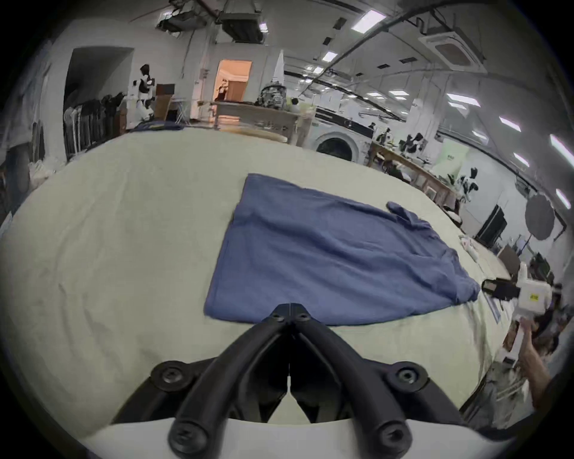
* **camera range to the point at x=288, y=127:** 140cm
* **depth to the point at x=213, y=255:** 20cm
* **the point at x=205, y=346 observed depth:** 12cm
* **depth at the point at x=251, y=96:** 455cm
